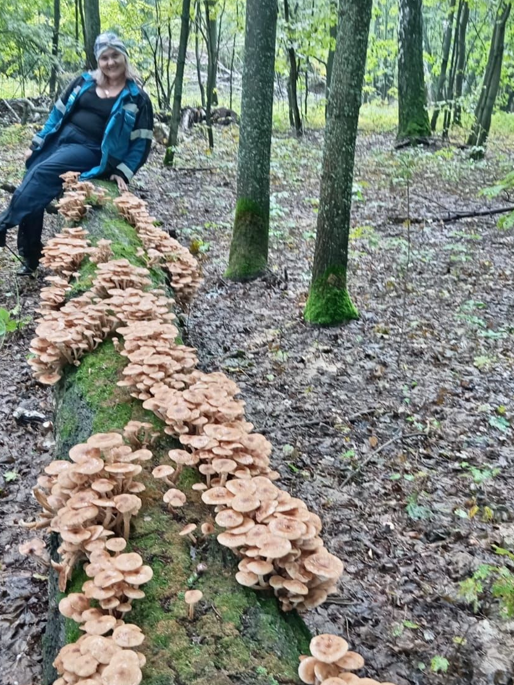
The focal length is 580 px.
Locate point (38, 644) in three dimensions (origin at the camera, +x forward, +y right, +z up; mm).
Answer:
(3286, -1263, -1750)

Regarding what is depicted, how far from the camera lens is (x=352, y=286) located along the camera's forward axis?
8047 mm

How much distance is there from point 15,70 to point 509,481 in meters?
25.6

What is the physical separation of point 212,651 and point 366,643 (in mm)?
1302

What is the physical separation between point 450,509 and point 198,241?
242 inches

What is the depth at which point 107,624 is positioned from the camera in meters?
2.21

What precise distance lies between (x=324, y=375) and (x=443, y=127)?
15.5 metres

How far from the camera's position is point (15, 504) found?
4.37 meters

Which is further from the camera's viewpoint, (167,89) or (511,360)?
(167,89)

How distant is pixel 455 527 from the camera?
3.89 metres

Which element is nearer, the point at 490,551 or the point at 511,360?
the point at 490,551

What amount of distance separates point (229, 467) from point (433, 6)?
35726 mm

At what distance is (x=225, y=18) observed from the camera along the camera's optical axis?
101ft

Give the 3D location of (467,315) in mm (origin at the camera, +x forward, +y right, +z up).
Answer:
(6997, 2572, 322)

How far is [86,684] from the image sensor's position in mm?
1948

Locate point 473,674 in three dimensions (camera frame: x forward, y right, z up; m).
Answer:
(2.91, 1.17, -1.80)

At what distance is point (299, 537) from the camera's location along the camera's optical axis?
251 cm

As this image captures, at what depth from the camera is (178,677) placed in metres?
2.12

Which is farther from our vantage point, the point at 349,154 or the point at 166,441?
the point at 349,154

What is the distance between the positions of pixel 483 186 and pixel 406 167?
481cm

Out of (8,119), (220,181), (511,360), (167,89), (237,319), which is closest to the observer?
(511,360)

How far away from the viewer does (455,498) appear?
4149 millimetres

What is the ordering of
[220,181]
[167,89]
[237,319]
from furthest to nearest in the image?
[167,89], [220,181], [237,319]
